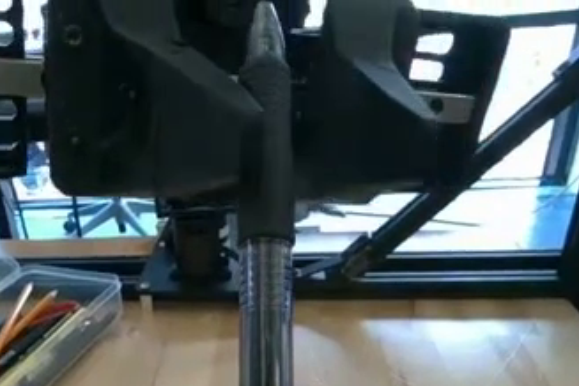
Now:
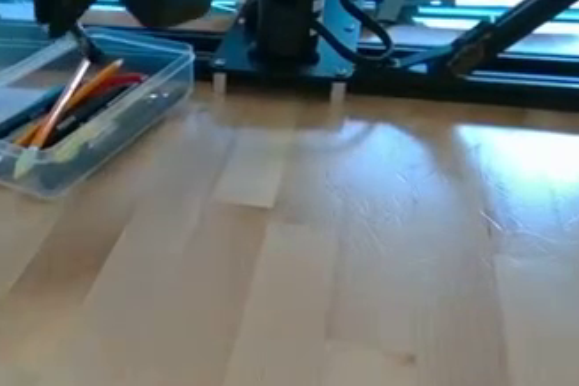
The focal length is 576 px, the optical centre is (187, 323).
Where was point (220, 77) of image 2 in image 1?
[146, 298]
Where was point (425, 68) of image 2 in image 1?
[324, 275]
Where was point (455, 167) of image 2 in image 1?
[362, 362]
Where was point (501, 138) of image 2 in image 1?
[398, 331]
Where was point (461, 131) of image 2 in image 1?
[363, 327]
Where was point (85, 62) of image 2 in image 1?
[25, 293]
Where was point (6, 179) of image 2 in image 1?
out of view
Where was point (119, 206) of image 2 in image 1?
out of view
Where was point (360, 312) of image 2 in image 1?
out of view
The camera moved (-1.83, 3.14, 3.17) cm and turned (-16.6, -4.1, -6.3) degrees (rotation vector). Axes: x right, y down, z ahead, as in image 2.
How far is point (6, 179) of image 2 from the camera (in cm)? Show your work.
In image 1: out of view, so can't triangulate
Depth ≈ 42.5 cm
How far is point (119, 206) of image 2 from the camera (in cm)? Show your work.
In image 1: out of view, so can't triangulate
Depth ≈ 41.4 cm
